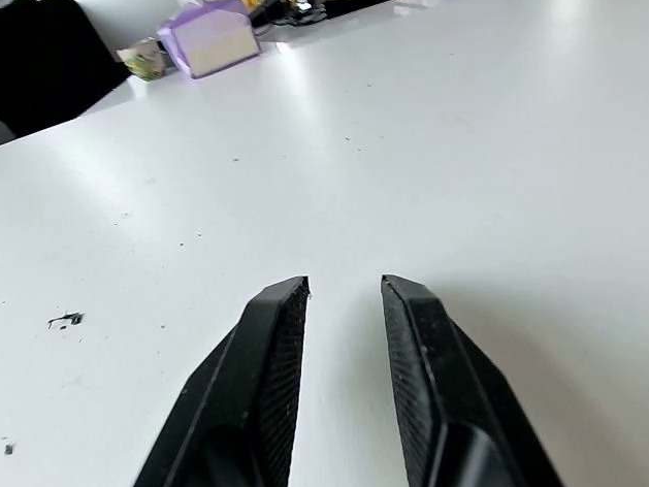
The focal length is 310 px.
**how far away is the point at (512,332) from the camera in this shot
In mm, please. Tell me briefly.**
The point at (512,332) sits 88 millimeters from the camera.

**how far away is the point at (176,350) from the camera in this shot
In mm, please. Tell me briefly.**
The point at (176,350) sits 115 millimeters from the camera.

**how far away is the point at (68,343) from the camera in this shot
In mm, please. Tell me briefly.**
The point at (68,343) sits 134 millimeters from the camera.

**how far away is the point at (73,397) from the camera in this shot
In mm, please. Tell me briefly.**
The point at (73,397) sits 111 millimeters from the camera.

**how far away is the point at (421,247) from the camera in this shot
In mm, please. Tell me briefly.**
The point at (421,247) sits 122 millimeters from the camera.

